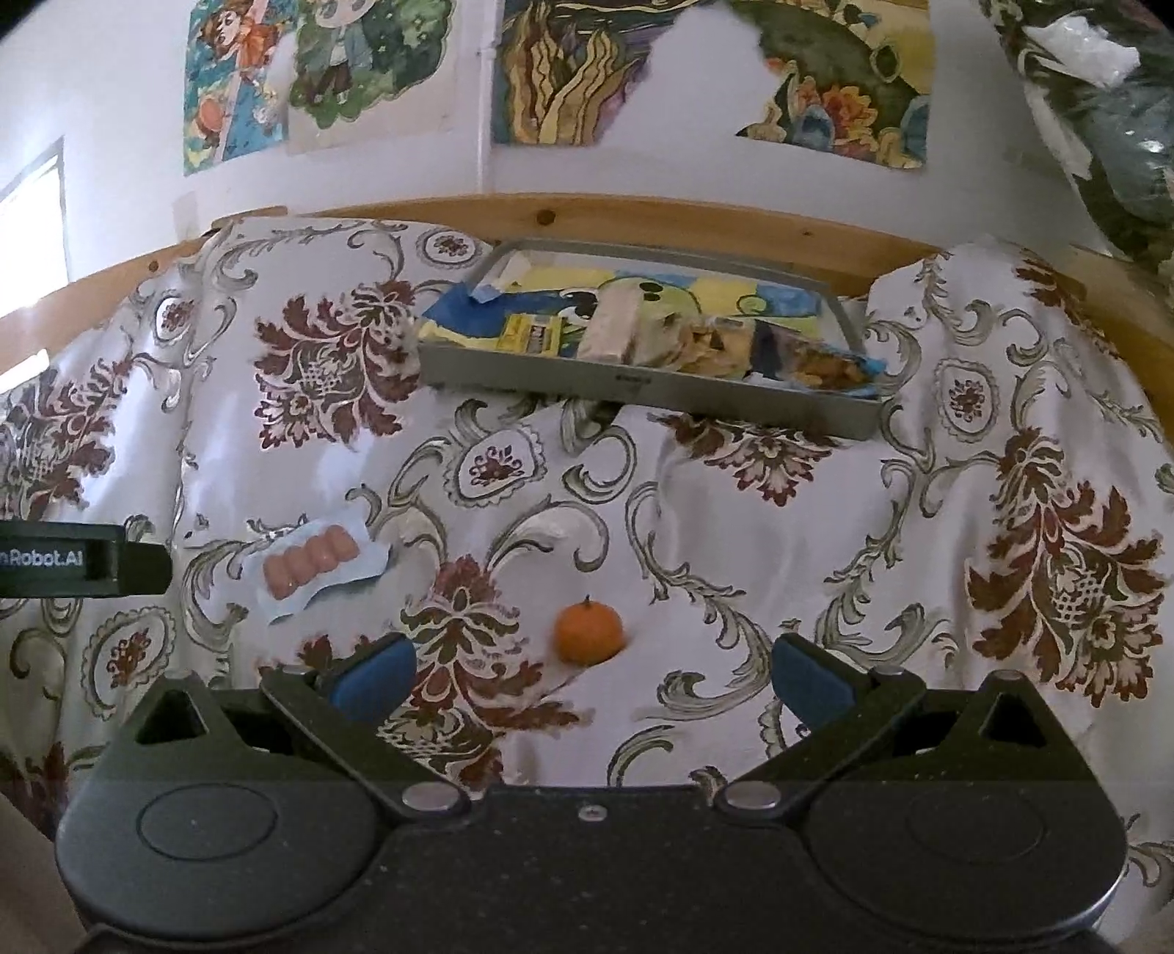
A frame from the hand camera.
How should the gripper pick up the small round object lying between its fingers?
Gently, closing on both sides without squeezing hard.
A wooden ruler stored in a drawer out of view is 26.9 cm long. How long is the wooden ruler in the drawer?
26.9 cm
i need the depth for the orange @ (589, 632)
I need it in millimetres.
278
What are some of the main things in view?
Orange fruit, packaged sausages, shallow tray with packets, patterned cloth, wall pictures, gripper.
Which has the larger depth value, the tray @ (646, 386) or the sausages @ (312, 563)?
tray
I'm curious how wide the orange @ (589, 632) is. I need it in millimetres.
39
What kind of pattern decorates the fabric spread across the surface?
It has dark red floral motifs with curling grey-green scrolls on a pale background.
